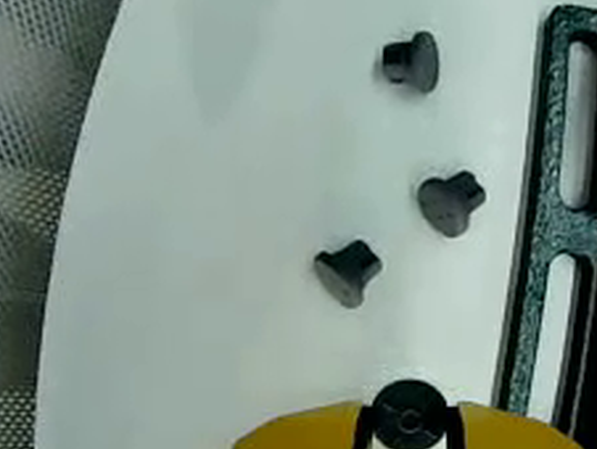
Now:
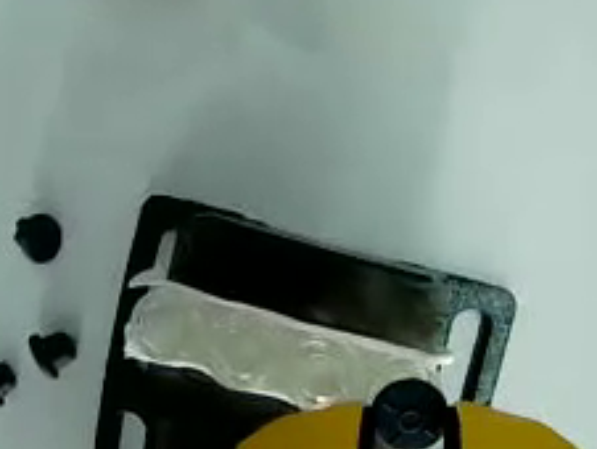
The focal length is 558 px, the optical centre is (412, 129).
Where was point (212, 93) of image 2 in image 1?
out of view
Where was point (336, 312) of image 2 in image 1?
out of view
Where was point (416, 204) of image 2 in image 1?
out of view
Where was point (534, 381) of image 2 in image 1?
out of view
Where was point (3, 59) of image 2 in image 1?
out of view
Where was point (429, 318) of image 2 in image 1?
out of view
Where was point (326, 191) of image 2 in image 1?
out of view
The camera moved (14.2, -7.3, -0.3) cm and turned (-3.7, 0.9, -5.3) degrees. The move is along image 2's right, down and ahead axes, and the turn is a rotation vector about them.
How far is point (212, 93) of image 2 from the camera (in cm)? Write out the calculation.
In image 1: out of view, so can't triangulate
Depth by eye ≈ 19.6 cm
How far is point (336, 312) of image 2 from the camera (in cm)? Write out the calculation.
In image 1: out of view, so can't triangulate
Depth by eye ≈ 14.3 cm
